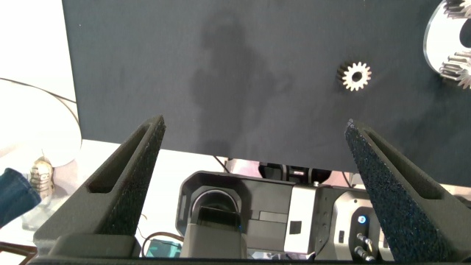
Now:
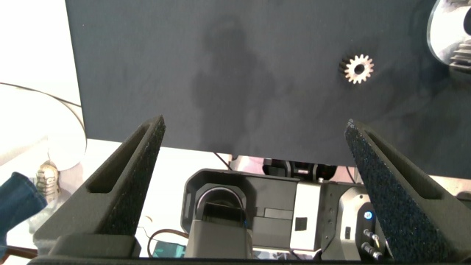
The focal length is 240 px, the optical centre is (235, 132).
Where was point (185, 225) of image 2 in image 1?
[180, 227]
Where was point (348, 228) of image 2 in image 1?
[342, 232]
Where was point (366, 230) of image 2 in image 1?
[359, 234]
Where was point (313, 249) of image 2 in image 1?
[306, 253]
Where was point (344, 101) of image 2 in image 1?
[341, 107]
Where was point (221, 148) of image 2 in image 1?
[218, 150]
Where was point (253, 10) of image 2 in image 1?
[253, 15]
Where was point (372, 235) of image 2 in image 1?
[365, 240]
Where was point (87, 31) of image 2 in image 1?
[84, 31]
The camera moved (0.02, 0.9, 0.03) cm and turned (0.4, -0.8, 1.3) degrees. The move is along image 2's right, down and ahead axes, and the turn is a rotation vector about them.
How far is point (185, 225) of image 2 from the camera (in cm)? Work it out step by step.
Match in image 1: (180, 227)
Lens distortion: small
With the camera's turn undone = (180, 227) rotated by (-0.4, 0.8, -1.3) degrees = (186, 230)
Disparity in y = 230 - 225 = 5 px, too small to triangulate
Depth: about 49.3 cm
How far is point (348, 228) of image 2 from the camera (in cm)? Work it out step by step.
Match in image 1: (342, 232)
Lens distortion: small
With the camera's turn undone = (342, 232) rotated by (-0.4, 0.8, -1.3) degrees = (349, 232)
Disparity in y = 232 - 228 = 4 px, too small to triangulate
Depth: about 51.6 cm
